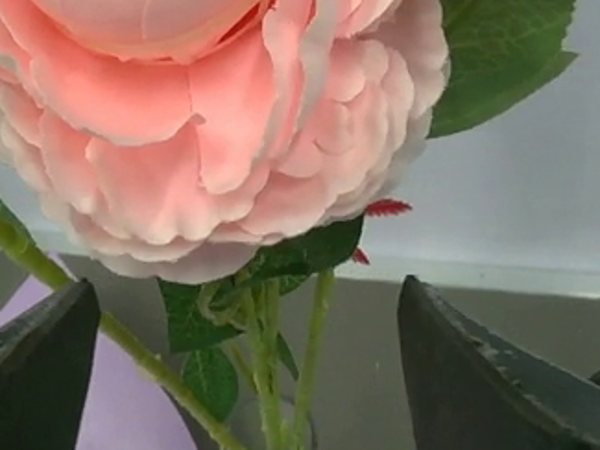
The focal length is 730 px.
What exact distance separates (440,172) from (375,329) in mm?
123

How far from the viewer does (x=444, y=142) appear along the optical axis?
19.63 inches

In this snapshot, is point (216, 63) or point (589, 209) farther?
point (589, 209)

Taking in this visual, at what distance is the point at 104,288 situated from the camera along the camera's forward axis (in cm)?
57.3

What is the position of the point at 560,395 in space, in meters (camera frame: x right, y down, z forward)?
(0.032, 0.021, 0.091)

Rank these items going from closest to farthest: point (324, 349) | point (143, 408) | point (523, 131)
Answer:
1. point (143, 408)
2. point (523, 131)
3. point (324, 349)

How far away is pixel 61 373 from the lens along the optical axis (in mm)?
120

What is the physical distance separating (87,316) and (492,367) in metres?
0.077

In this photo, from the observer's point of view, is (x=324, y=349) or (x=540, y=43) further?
(x=324, y=349)

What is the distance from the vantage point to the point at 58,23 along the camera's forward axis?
0.092 m

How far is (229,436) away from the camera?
0.777ft

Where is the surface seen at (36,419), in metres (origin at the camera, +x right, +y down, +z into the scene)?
(-0.039, 0.029, 0.105)

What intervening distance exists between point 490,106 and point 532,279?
0.436m

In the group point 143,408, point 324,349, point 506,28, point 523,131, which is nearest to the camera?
point 506,28

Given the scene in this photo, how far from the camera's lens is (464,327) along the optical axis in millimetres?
117

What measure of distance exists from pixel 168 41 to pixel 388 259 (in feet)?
1.622

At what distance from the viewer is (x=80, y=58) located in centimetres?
9.5

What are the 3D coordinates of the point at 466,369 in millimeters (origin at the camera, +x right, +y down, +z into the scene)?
(23, 20, 104)

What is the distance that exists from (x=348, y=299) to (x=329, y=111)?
46.0cm

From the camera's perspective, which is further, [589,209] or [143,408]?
[589,209]

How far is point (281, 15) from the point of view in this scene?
0.307ft

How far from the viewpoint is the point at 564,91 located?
0.455 metres

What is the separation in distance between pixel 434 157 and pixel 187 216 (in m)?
0.427
